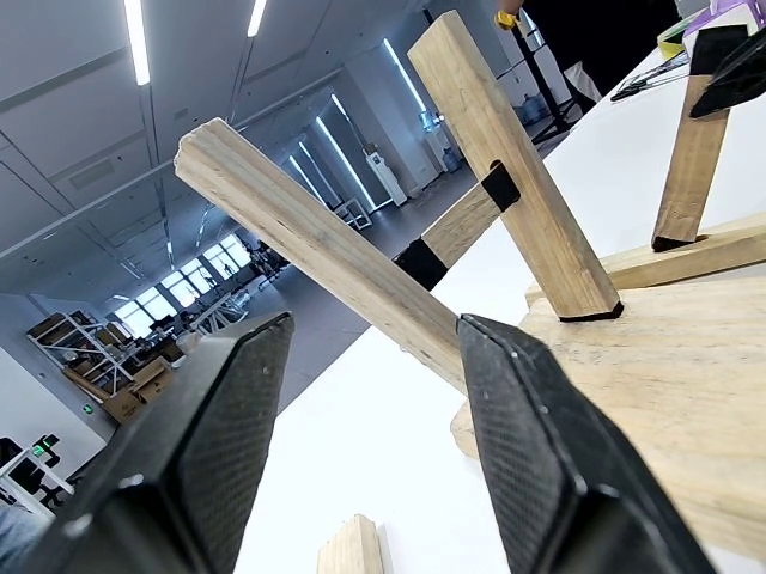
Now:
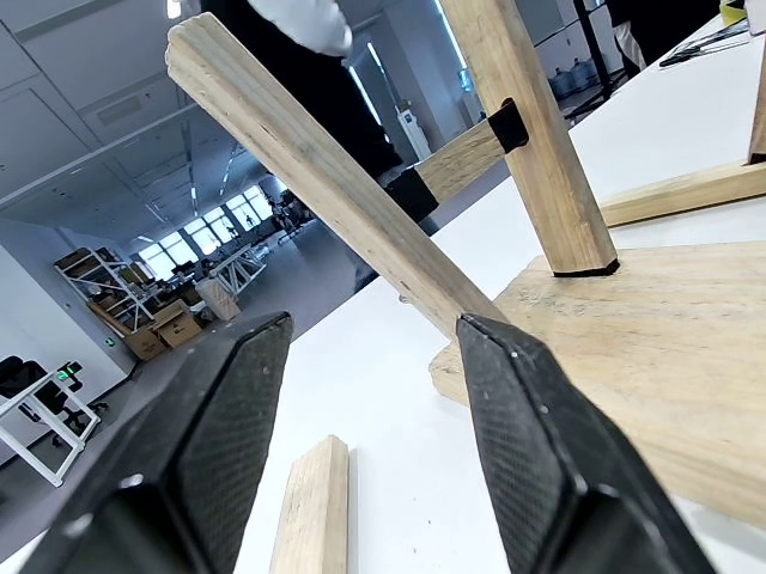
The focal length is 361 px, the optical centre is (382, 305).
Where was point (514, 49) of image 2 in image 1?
[498, 117]
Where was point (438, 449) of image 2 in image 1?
[475, 519]
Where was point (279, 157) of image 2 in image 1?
[294, 246]
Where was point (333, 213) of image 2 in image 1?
[349, 292]
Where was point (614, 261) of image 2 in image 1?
[618, 303]
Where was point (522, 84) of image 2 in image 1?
[509, 147]
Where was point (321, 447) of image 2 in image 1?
[349, 529]
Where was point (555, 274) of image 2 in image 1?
[561, 319]
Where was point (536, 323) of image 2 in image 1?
hidden
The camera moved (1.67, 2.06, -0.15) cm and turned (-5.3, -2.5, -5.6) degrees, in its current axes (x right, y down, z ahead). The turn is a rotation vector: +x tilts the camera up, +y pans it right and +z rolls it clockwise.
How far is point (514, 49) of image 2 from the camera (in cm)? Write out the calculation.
Same point in image 1: (498, 117)
Lens distortion: small
Without the rotation = (498, 117) rotated by (5.3, 2.5, 5.6) degrees = (543, 83)
Shift in y = 83 - 49 = 34 px
Pixels from centre = 83 - 305 = -222 px
Depth = (focal length * move down - pixels from centre * move ahead) / shift = (361 * 2.06 - (-222) * (-0.15)) / 34 = (743.66 - 33.3) / 34 = 710.36 / 34 = 20.9 cm
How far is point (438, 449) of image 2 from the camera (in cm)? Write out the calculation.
Same point in image 1: (475, 519)
Lens distortion: small
Without the rotation = (475, 519) rotated by (5.3, 2.5, 5.6) degrees = (468, 486)
Shift in y = 486 - 449 = 37 px
Pixels from centre = 486 - 305 = 181 px
Depth = (focal length * move down - pixels from centre * move ahead) / shift = (361 * 2.06 - 181 * (-0.15)) / 37 = (743.66 - (-27.15)) / 37 = 770.81 / 37 = 20.8 cm
